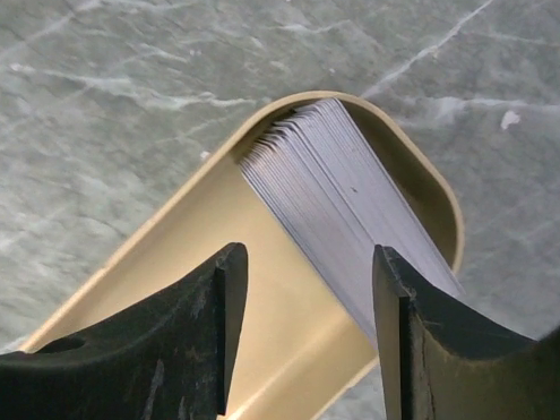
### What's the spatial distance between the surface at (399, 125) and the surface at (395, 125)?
About 0.2 cm

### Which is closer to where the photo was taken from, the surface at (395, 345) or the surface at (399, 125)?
The surface at (395, 345)

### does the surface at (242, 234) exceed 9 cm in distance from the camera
Yes

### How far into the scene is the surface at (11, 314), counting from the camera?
About 22.0 cm

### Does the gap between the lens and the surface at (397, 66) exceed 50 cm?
No

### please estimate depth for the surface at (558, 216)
About 23.4 cm

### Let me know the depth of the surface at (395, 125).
About 21.6 cm

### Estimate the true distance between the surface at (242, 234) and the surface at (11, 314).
About 10.2 cm

